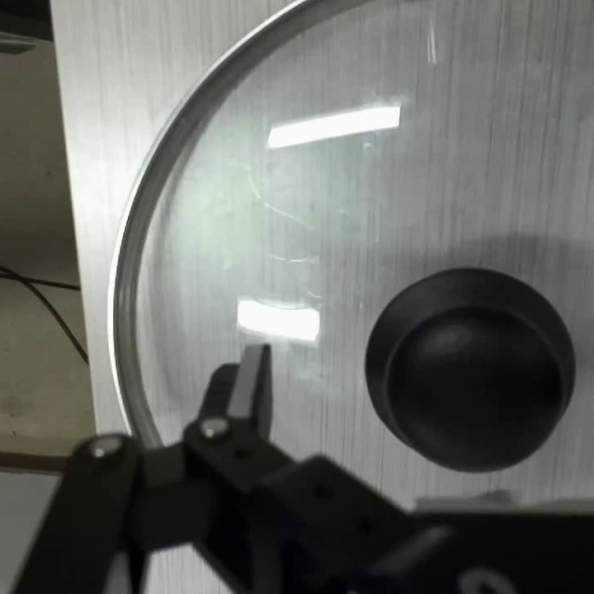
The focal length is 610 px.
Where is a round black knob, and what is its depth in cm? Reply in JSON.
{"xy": [469, 360], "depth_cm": 14.9}
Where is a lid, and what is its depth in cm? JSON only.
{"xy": [586, 147], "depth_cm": 18.9}
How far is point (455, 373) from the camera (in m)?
0.15
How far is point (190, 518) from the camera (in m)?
0.11
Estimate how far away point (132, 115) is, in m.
0.21
